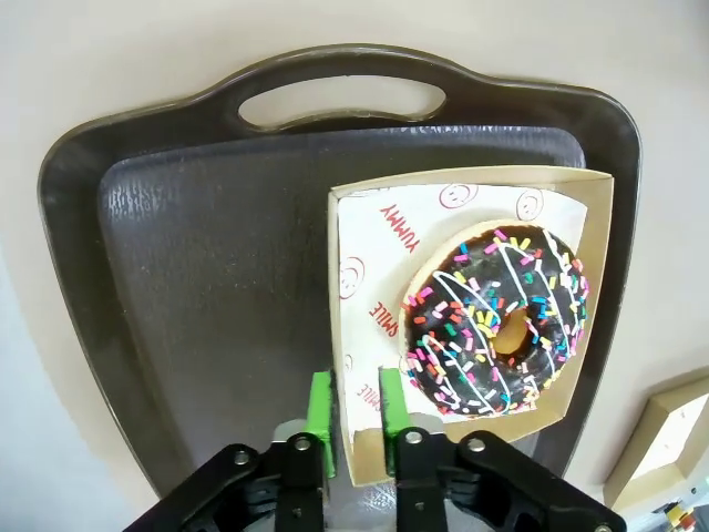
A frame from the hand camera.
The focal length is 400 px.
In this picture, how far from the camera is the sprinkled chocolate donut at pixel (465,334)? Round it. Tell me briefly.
I'd estimate 15 cm.
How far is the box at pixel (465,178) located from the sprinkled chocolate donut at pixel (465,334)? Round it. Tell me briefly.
Just about 6 cm.
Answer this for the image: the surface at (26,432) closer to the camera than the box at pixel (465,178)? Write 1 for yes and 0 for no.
0
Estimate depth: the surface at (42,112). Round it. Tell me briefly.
About 15 cm.
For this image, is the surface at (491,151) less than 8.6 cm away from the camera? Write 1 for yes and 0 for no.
0
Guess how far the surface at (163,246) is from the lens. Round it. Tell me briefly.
18 cm.
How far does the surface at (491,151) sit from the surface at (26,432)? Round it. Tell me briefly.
Straight line: 39 cm.
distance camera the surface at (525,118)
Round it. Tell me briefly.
About 17 cm.
